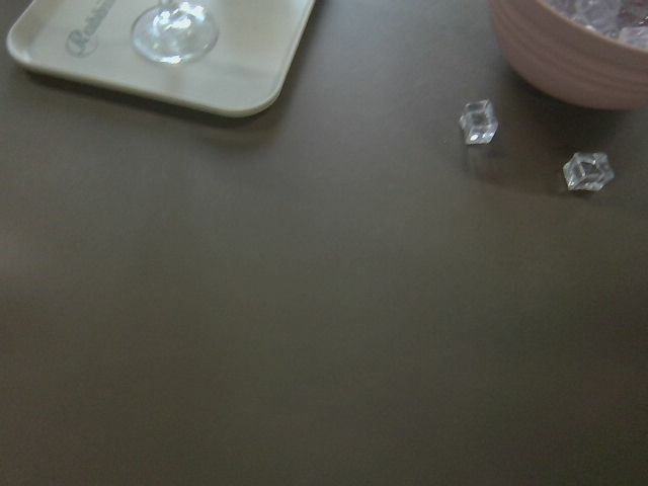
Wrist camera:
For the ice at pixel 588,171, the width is 1.4 in.
